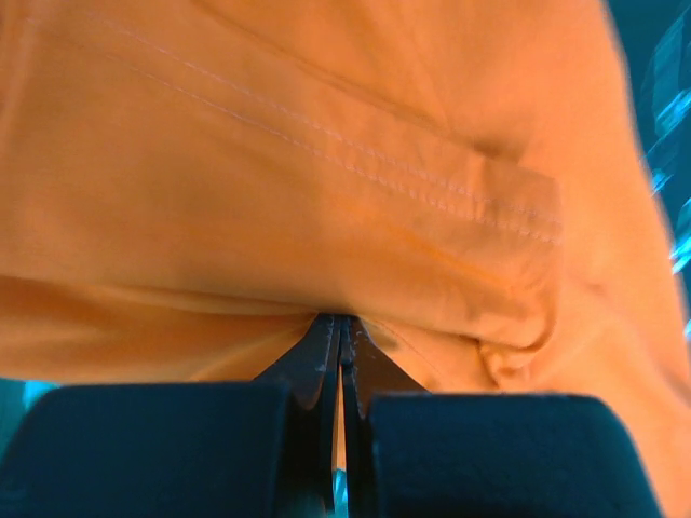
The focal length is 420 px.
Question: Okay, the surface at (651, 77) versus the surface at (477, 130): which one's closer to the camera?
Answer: the surface at (477, 130)

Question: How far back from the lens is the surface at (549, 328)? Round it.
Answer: around 0.17 metres

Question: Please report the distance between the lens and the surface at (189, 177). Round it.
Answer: around 0.11 metres

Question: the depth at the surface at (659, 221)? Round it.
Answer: around 0.19 metres

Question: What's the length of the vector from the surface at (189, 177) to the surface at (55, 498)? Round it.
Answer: around 0.09 metres

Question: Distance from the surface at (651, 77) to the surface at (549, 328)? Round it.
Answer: around 0.11 metres

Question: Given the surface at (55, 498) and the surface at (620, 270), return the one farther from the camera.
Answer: the surface at (620, 270)

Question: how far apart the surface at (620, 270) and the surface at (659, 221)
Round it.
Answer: around 0.03 metres

